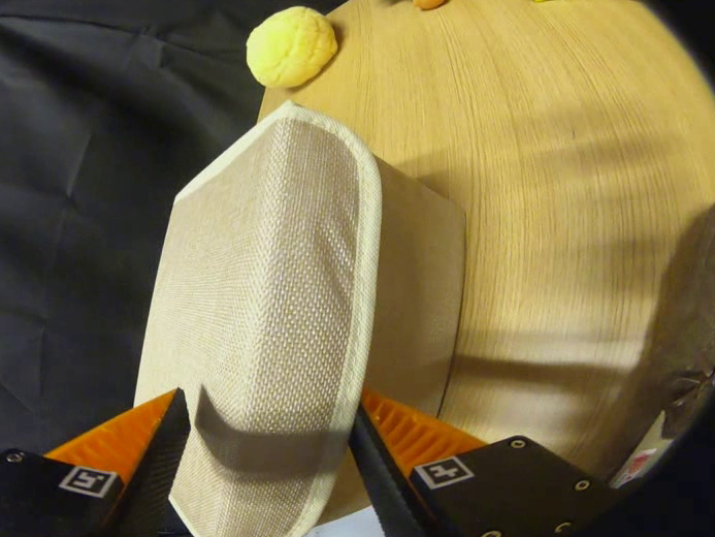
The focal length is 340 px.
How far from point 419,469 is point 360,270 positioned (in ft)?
0.278

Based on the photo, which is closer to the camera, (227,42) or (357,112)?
(357,112)

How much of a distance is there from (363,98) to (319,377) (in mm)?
426

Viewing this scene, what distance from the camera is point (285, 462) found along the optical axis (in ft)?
0.363

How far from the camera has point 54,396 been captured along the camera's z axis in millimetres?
551

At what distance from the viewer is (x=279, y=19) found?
401mm

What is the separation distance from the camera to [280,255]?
0.392ft

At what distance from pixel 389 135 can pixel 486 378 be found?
30.4 centimetres

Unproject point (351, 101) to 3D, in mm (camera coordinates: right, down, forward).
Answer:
(7, -268, 431)

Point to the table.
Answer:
(547, 138)

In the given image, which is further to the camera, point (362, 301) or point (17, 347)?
point (17, 347)

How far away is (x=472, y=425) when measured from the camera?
23.1 centimetres

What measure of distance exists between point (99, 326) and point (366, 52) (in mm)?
904

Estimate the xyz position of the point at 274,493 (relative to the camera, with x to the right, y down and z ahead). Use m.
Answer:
(-0.024, 0.106, 0.107)

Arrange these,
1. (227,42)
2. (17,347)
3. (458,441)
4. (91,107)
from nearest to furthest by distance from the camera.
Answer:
(458,441) → (17,347) → (91,107) → (227,42)

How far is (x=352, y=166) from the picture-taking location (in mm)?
136

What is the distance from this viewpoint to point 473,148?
0.944 feet

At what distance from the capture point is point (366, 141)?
39.5 centimetres
